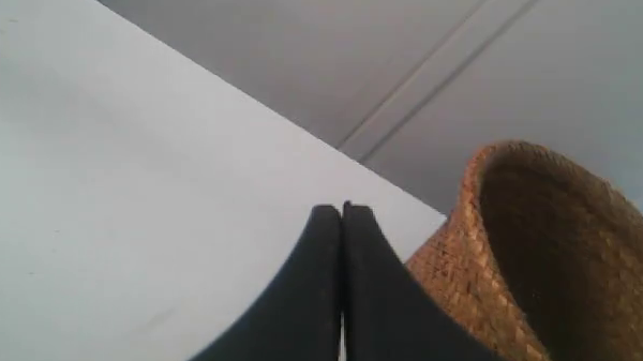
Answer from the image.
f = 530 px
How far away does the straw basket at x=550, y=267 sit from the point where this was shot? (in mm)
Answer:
490
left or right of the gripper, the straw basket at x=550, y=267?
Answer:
right
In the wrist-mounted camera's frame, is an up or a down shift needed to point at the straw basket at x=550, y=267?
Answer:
down
